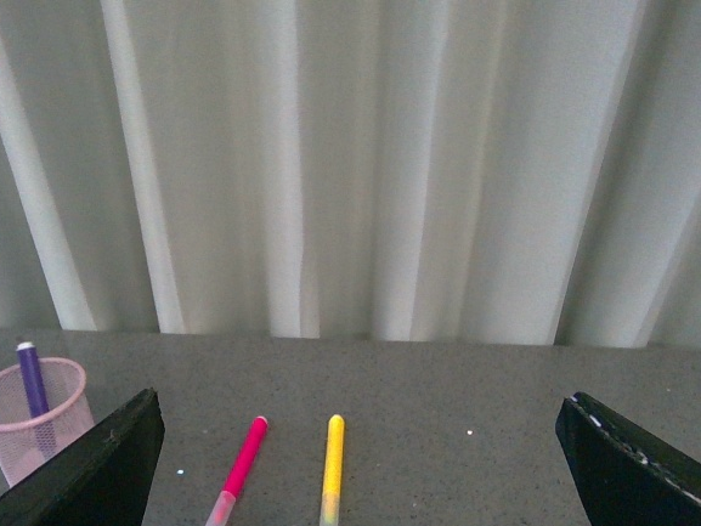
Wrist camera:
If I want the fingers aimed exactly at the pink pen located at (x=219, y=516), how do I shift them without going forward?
Needs 3.4 inches left and 11.4 inches down to point at the pink pen located at (x=219, y=516).
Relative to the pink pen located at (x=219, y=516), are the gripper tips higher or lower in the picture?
The gripper tips are higher in the picture.
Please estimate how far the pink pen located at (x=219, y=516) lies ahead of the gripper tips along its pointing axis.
7.1 inches or so.
